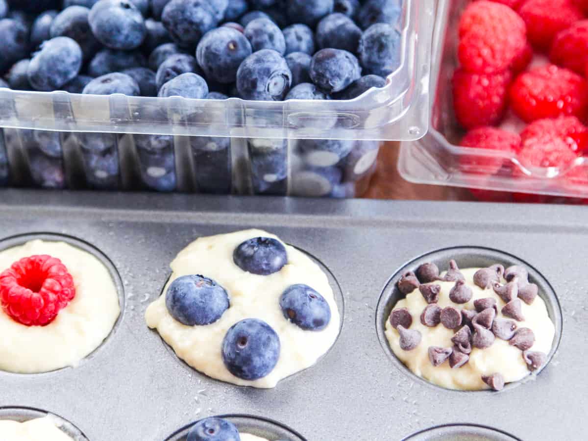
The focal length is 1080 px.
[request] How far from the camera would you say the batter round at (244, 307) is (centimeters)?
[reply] 28.2 cm
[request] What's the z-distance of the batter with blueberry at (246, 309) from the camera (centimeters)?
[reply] 28.2 cm
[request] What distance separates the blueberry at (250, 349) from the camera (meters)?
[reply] 0.269 m
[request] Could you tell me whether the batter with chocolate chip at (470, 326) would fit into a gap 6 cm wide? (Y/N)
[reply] Y
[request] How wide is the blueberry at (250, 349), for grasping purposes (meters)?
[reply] 0.015 m
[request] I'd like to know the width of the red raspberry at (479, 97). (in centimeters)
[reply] 2.0 cm
